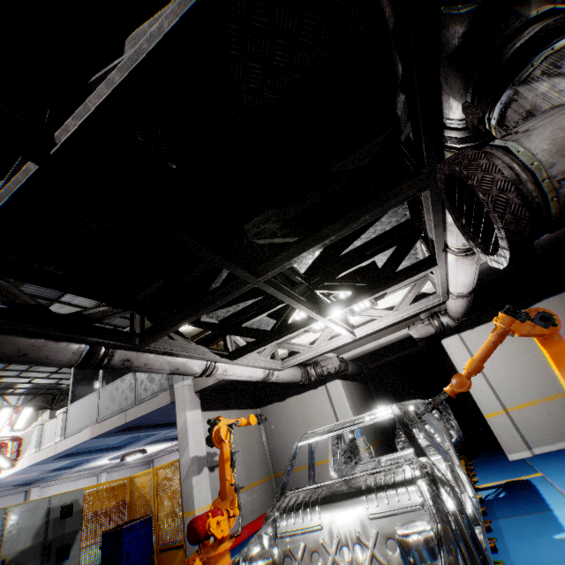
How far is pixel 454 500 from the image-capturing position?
220 cm

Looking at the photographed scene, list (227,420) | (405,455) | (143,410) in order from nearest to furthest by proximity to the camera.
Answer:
(405,455)
(227,420)
(143,410)

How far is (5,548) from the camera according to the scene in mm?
5156

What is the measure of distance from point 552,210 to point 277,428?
35.8ft

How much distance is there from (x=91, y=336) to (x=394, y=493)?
3542 millimetres

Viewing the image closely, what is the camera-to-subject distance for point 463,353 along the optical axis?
827 centimetres

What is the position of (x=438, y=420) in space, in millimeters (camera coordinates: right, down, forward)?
(2564, 2273, 4648)

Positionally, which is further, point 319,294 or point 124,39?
point 319,294

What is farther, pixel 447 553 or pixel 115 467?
pixel 115 467

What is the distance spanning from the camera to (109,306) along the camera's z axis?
3734mm

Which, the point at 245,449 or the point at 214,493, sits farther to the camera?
the point at 245,449

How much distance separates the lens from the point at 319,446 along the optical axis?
31.1ft

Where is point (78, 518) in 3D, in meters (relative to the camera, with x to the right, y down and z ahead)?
(-4.48, 5.17, 6.19)

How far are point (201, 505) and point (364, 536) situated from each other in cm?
615

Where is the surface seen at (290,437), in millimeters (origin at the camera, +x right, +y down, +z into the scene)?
(298, 5502, 10031)

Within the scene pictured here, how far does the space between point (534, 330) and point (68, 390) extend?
84.3ft

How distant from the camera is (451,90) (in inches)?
66.4

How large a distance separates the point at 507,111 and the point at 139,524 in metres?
9.96

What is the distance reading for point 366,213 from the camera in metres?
2.78

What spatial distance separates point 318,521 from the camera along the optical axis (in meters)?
2.55

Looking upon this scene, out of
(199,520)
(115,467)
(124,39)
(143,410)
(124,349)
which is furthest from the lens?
(115,467)

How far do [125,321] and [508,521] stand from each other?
1523 centimetres

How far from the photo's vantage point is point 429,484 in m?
2.27
